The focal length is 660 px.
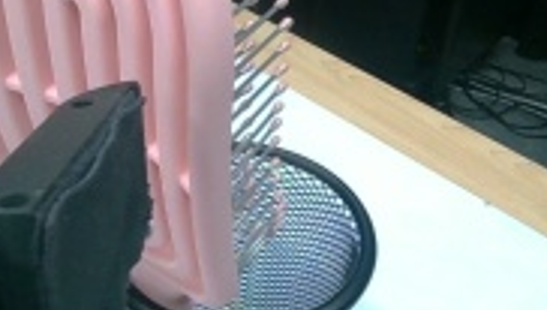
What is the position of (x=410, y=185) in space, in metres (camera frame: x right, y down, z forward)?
(0.084, 0.018, 0.400)

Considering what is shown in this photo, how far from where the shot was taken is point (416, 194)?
0.394 metres

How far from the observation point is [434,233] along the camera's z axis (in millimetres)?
368

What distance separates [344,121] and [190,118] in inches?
14.11

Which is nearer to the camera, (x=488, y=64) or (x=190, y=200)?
(x=190, y=200)

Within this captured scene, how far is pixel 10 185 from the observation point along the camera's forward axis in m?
0.069

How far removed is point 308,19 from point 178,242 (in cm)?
160.8

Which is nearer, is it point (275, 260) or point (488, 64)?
point (275, 260)

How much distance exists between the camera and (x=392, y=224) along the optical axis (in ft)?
1.217

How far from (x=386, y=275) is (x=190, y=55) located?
0.261m

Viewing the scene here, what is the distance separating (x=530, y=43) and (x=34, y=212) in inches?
87.46

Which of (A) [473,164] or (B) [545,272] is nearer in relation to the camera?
(B) [545,272]

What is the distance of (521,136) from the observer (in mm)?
1780

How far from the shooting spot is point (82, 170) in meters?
0.073

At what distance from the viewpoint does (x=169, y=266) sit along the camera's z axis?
0.149 metres

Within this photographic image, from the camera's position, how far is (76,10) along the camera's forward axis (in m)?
0.119

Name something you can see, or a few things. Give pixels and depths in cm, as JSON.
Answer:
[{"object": "pink hairbrush", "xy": [76, 4], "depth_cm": 11.7}]

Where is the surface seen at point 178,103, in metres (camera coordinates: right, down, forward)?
(-0.015, -0.008, 0.102)
